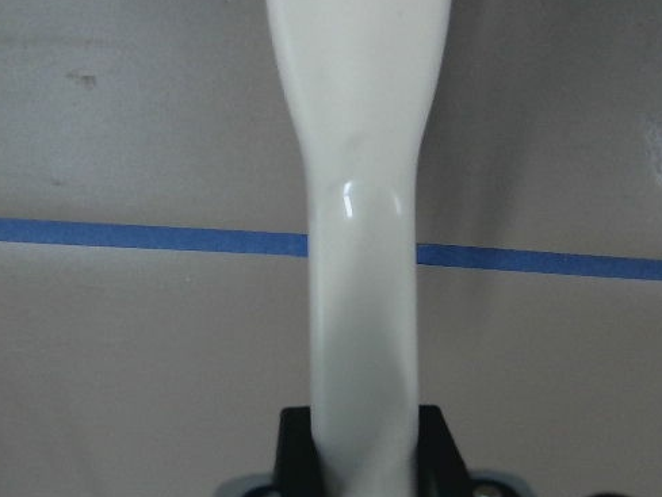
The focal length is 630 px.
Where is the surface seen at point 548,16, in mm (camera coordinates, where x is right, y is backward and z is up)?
(73, -209, 77)

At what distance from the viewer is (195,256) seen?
24.3 cm

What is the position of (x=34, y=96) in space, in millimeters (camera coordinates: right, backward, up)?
(-100, -207, 51)

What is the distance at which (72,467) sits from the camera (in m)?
0.29

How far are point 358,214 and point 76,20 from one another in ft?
0.41

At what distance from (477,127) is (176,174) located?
0.11 meters

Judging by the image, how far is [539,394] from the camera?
0.972ft

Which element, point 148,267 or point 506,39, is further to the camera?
point 148,267

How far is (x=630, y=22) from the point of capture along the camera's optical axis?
0.21m

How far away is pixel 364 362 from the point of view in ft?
0.46

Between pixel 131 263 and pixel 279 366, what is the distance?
0.08m

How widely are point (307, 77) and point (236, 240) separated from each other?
11.5 centimetres

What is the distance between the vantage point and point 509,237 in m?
0.25

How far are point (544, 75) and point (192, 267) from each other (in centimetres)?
14.8

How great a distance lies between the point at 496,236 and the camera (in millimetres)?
251

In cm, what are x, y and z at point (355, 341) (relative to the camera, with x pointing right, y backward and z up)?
(0.5, -13.9, -2.0)

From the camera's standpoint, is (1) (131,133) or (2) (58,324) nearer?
(1) (131,133)

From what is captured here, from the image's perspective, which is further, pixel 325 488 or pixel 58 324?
pixel 58 324

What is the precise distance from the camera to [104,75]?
20.5cm

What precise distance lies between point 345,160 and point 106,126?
11.5 centimetres

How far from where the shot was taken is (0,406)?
27.3 centimetres

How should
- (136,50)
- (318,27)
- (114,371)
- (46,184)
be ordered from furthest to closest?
(114,371), (46,184), (136,50), (318,27)

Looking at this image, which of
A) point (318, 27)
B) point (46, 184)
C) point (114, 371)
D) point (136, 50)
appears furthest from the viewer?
point (114, 371)
